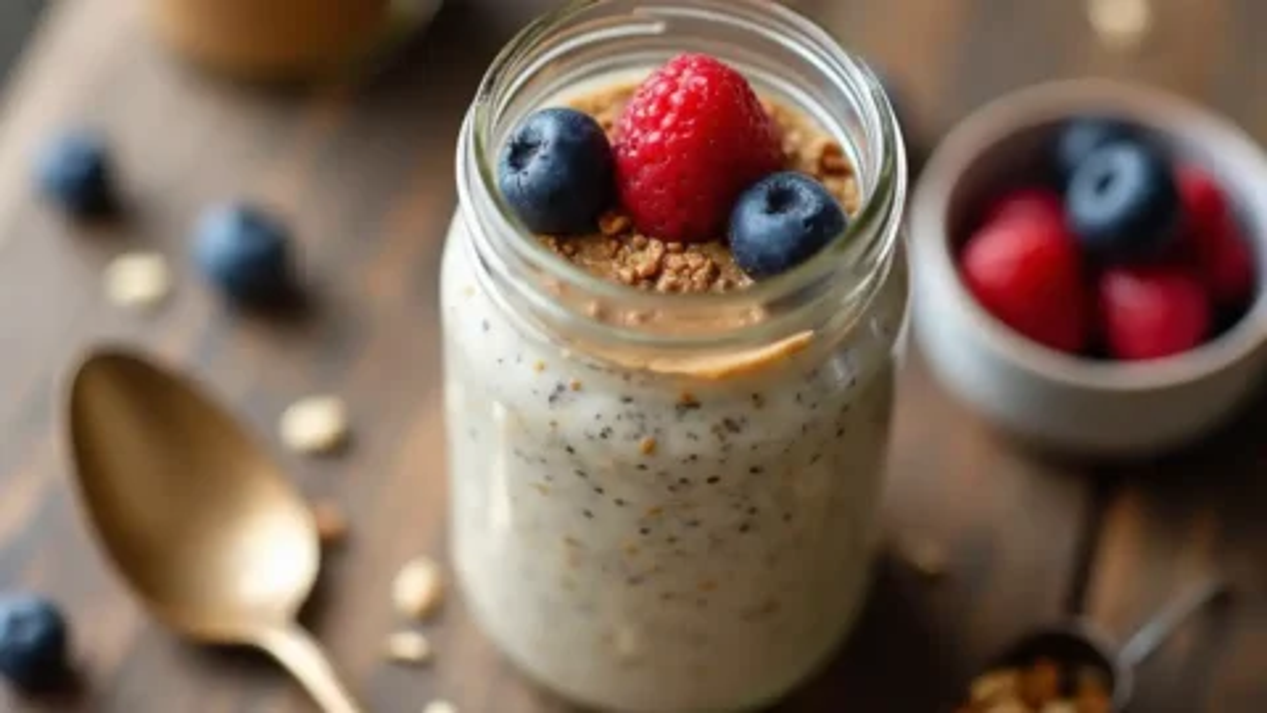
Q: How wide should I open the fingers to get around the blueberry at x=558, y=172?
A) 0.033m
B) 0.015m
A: B)
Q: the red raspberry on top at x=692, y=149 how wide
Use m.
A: 0.021m
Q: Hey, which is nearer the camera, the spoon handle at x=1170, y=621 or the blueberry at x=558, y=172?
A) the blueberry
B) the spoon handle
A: A)
